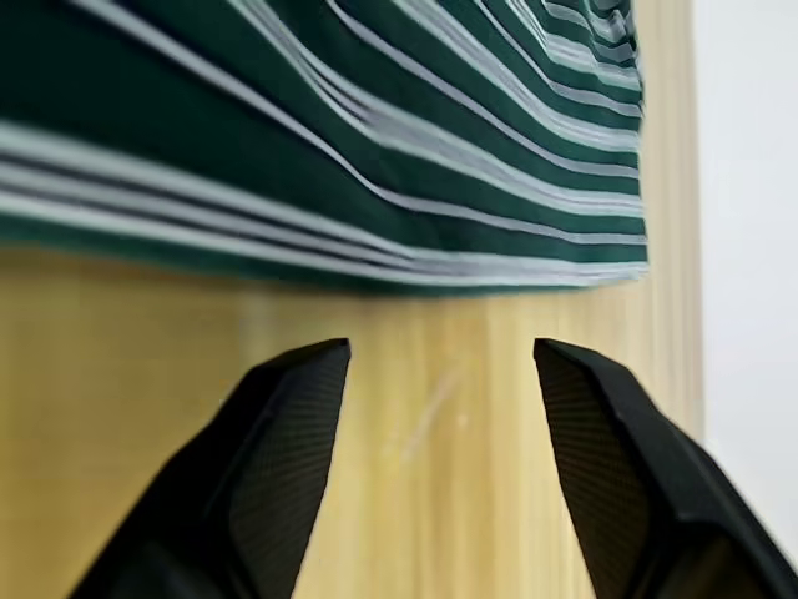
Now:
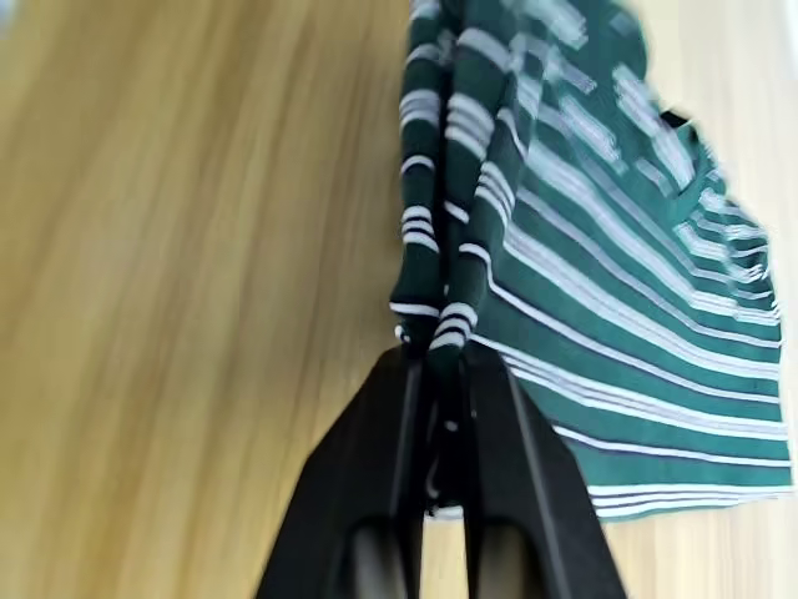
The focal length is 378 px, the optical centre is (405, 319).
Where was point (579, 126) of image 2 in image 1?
out of view
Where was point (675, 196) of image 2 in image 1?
out of view
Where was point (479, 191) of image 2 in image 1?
out of view
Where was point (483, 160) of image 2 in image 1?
out of view
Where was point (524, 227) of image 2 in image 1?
out of view
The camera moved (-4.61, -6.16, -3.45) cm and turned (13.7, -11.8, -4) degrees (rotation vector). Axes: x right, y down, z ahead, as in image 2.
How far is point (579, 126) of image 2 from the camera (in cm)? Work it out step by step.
Same point in image 1: out of view, so can't triangulate
Depth ≈ 15.9 cm
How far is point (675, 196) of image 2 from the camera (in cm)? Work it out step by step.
Same point in image 1: out of view, so can't triangulate
Depth ≈ 20.7 cm
